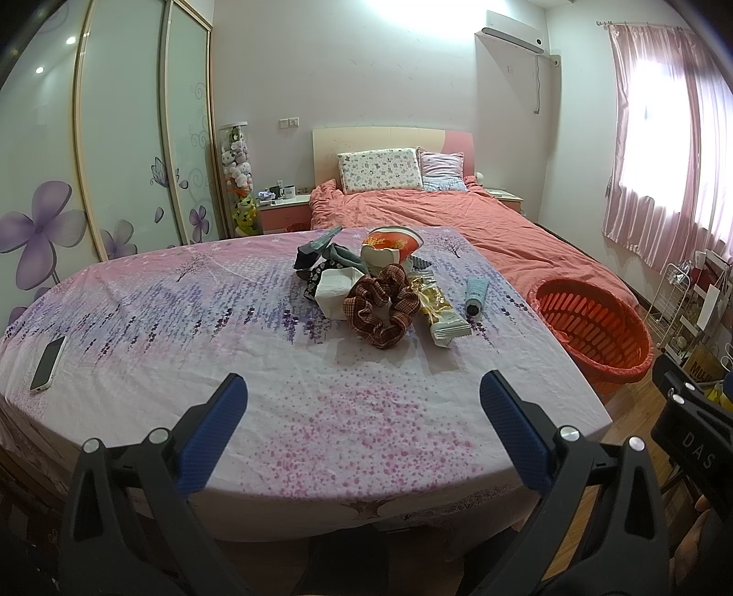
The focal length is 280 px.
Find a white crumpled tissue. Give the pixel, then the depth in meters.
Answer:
[338, 291], 0.343 meters

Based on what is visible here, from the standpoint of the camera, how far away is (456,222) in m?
1.579

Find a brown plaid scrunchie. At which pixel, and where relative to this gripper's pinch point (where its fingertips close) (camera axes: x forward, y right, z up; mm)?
(382, 306), offset (199, 20, 27)

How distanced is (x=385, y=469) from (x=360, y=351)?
14.6cm

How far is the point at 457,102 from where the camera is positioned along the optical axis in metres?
2.093

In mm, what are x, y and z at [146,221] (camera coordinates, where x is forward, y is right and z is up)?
(1134, -1181, 424)

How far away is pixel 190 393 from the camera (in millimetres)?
255

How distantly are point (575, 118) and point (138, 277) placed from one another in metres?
3.603

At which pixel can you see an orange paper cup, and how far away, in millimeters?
(392, 243), 404 millimeters

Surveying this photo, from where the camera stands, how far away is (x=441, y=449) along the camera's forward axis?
0.213 m

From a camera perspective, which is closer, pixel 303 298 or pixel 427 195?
pixel 303 298

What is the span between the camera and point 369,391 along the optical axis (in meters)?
0.272

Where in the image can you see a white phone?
[47, 363]

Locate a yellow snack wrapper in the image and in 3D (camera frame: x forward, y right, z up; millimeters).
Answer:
(440, 306), at (349, 94, -9)

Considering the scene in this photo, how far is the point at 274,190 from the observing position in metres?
2.216

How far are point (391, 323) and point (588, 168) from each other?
3.091 m

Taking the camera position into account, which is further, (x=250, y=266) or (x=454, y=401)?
(x=250, y=266)

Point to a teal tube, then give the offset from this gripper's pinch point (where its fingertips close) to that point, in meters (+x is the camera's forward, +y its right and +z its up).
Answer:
(475,296), offset (0.248, 0.156, 0.040)

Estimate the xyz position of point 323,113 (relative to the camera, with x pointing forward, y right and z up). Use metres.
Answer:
(2.023, -0.366, 1.607)

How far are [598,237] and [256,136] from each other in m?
3.373

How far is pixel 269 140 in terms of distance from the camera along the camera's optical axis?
81.30 inches

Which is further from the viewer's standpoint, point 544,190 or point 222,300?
point 544,190

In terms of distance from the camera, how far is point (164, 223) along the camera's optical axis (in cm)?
133.8
